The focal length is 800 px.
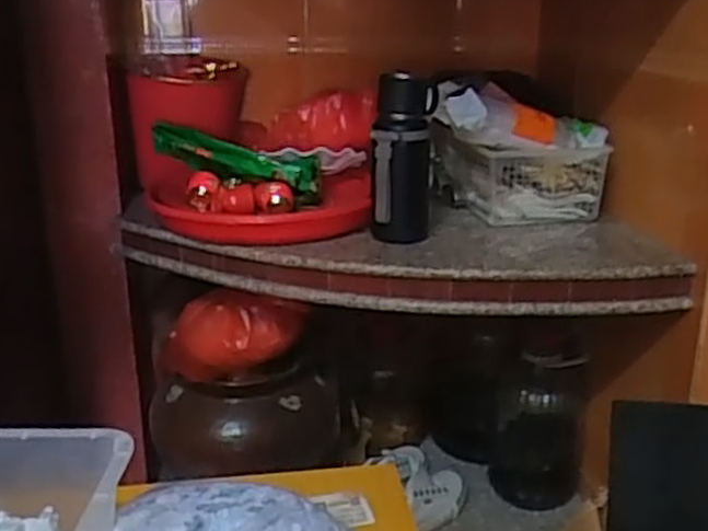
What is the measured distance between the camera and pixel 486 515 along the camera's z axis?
137.5 cm

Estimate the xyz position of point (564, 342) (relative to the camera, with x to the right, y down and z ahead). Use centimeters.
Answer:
(36.0, 13.1, 136.4)

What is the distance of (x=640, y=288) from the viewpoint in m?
1.00

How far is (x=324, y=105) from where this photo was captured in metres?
1.30

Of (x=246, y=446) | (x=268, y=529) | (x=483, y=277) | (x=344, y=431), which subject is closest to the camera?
(x=268, y=529)

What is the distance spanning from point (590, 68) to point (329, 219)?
488 millimetres

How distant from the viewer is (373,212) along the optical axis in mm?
1094

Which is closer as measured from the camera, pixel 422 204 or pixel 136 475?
pixel 422 204

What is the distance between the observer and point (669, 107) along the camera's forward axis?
1.16 metres

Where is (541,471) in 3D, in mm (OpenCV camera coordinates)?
(317, 348, 1347)

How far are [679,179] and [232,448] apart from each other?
2.594ft

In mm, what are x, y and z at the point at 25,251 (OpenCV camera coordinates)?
(-485, -21, 1196)

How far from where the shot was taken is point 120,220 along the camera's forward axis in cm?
123.6

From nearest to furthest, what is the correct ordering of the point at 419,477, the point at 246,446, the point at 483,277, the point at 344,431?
the point at 483,277
the point at 246,446
the point at 419,477
the point at 344,431

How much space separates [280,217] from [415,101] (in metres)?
0.23

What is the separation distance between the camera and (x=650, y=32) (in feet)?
3.90

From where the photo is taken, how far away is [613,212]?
119.9 cm

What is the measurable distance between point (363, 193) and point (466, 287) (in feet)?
1.12

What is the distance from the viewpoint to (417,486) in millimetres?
1335

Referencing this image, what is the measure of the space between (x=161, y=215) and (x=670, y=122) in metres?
0.75

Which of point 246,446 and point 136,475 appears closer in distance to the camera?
point 246,446

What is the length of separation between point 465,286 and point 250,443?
1.479 feet

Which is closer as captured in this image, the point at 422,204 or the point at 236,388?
the point at 422,204
